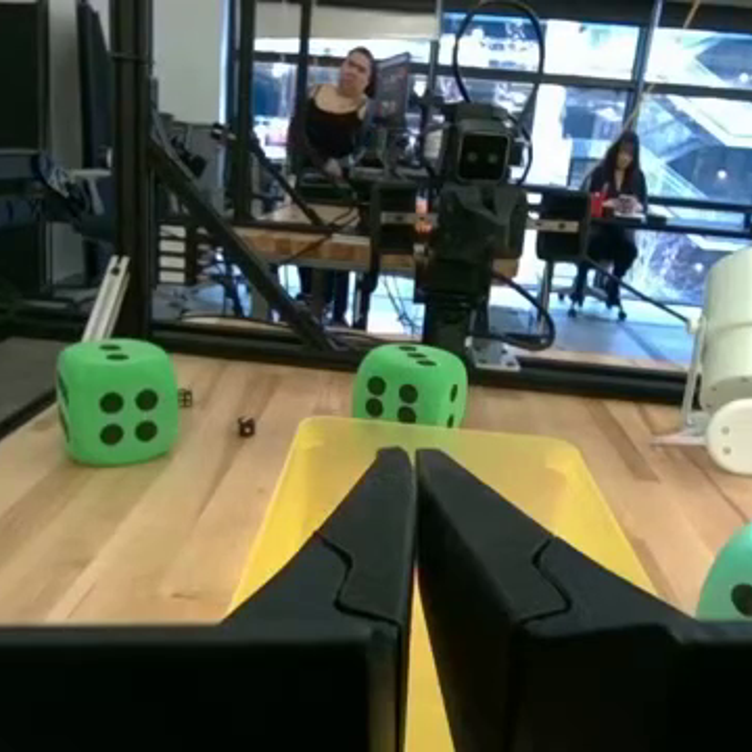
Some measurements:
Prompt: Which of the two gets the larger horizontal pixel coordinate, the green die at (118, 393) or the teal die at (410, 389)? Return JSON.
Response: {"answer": "the teal die"}

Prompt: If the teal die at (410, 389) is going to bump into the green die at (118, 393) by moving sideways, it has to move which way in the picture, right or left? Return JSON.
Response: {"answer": "left"}

